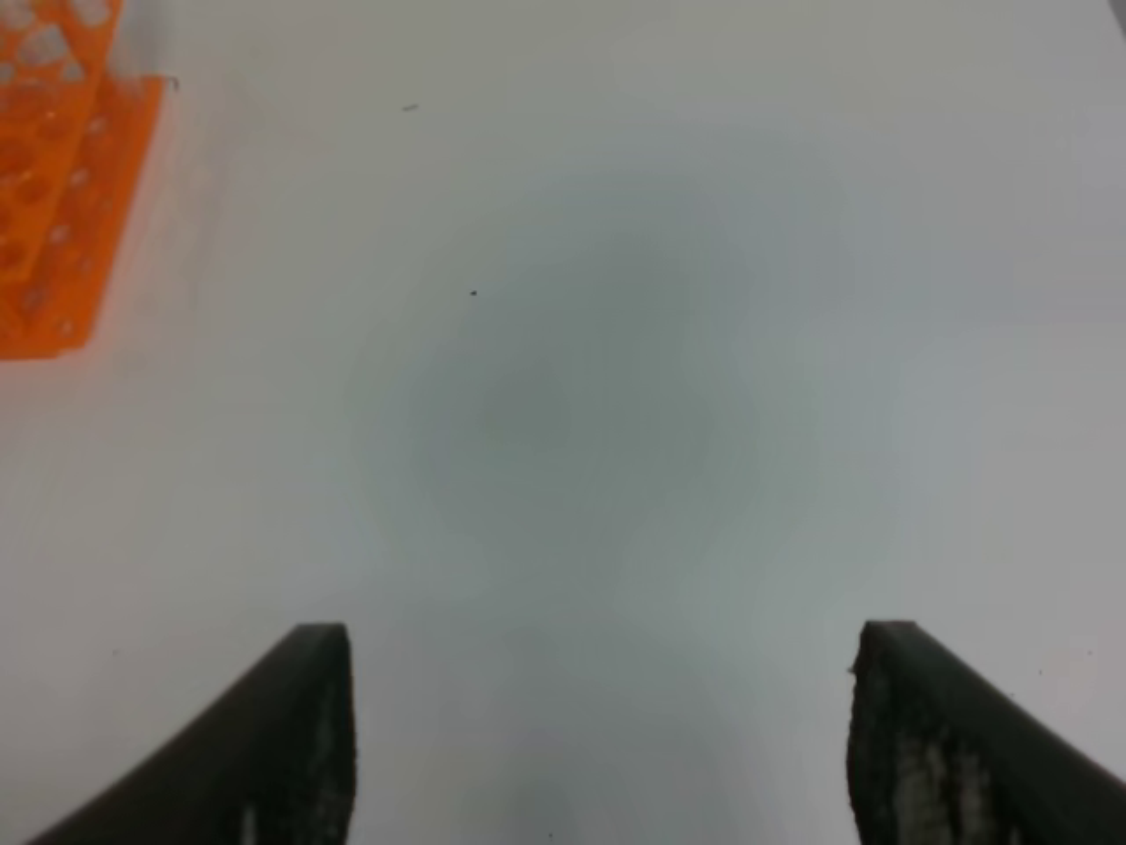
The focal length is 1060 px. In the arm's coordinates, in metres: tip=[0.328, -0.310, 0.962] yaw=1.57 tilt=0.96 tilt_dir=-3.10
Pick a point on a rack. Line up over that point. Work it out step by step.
Rack: at (53, 212)
Spot straight below the gripper: below the picture
Offset right in the picture ~ -0.213 m
Offset up in the picture ~ 0.260 m
Picture right, in the arm's axes = (cos(yaw), sin(yaw)) = (cos(1.57), sin(1.57)) = (0.001, 1.000)
Picture up, in the arm's axes = (-sin(yaw), cos(yaw)) = (-1.000, 0.001)
Move = offset right * picture right + offset up * picture up = -0.213 * (0.001, 1.000) + 0.260 * (-1.000, 0.001) = (-0.260, -0.213) m
Target = tip + move = (0.328, -0.310) + (-0.260, -0.213) = (0.068, -0.523) m
Distance to move = sqrt((-0.260)**2 + (-0.213)**2) = 0.336 m
Lined up before moving (within 0.02 m)? 0.336 >= 0.02, so no
